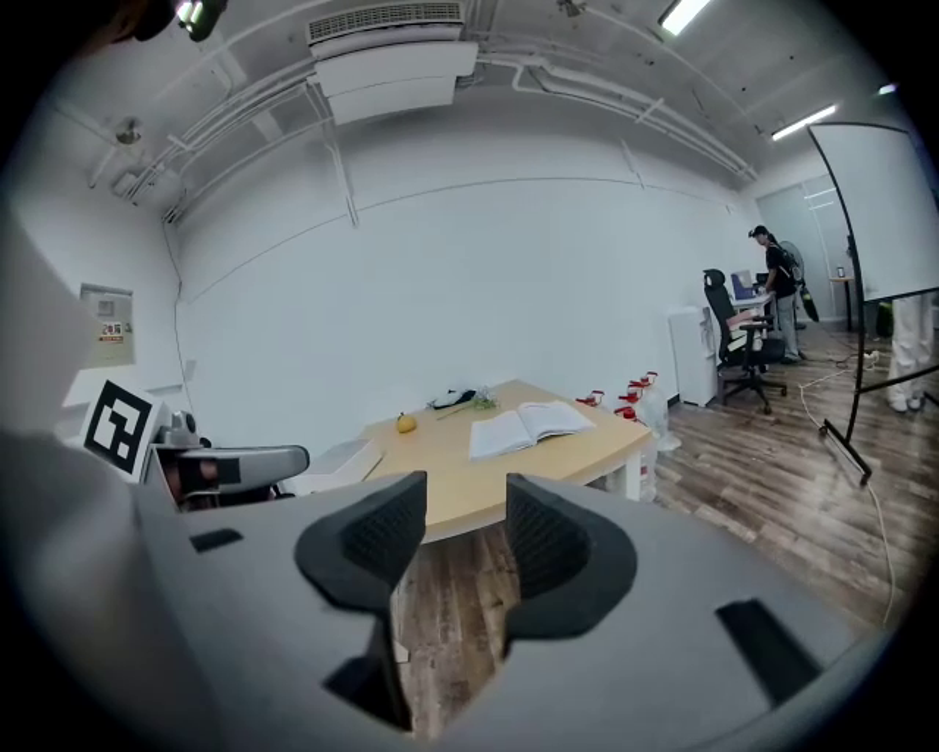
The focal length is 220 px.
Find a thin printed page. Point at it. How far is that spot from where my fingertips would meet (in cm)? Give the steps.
Where the fingertips would meet: at (456, 472), depth: about 10.7 cm
Thin printed page: at (503, 435), depth: about 64.7 cm
Ahead = object depth - fingertip depth = 64.7 - 10.7 = 54.0 cm
Right of the fingertips: about 10.8 cm
Down from the fingertips: about 15.0 cm
Straight-line distance = sqrt(ahead^2 + right^2 + down^2) = sqrt(54.0^2 + 10.8^2 + 15.0^2) = 57.1 cm
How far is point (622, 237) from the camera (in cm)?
147.3
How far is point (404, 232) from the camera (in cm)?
125.1
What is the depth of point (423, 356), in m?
1.321
